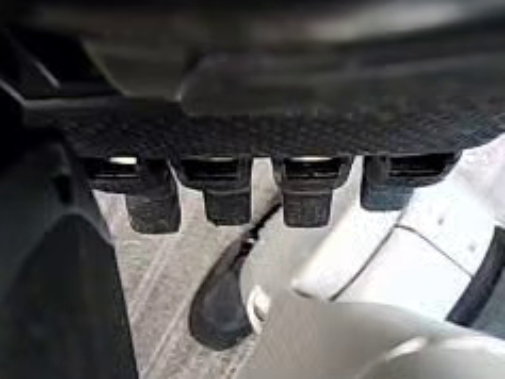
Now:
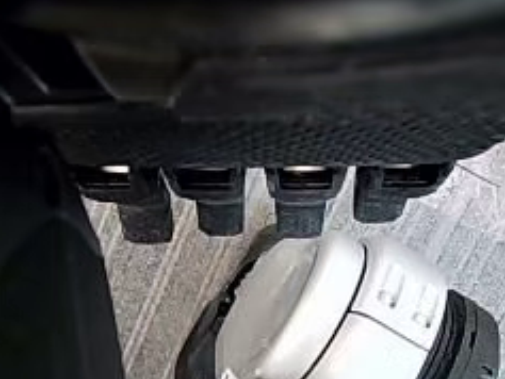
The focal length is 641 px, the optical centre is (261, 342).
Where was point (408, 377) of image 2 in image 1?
[450, 297]
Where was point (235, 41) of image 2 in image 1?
on the gripper
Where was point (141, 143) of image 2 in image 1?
on the gripper
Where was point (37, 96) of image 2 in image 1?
on the gripper
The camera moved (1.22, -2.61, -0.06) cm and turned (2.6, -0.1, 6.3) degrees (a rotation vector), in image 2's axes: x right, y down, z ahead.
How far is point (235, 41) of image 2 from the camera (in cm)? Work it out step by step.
Match in image 1: it moves with the camera, so can't triangulate
Estimated depth ≈ 4.9 cm
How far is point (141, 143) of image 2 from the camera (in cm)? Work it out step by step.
Match in image 1: it moves with the camera, so can't triangulate
Estimated depth ≈ 8.0 cm
